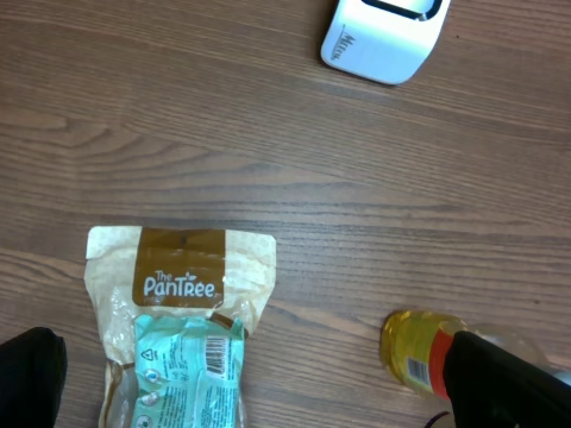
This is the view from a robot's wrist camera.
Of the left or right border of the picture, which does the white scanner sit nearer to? right
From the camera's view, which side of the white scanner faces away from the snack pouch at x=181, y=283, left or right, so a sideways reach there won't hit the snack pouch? right
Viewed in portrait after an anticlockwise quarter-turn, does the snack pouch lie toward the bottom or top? bottom
